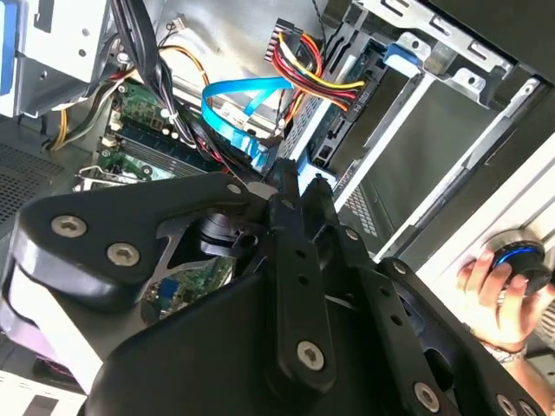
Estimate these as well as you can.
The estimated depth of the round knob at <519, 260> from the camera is 0.396 metres.
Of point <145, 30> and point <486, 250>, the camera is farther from point <486, 250>.
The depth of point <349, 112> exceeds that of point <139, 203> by 0.092 metres.
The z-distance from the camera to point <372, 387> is 0.070 metres.
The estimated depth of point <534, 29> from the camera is 0.144 metres.
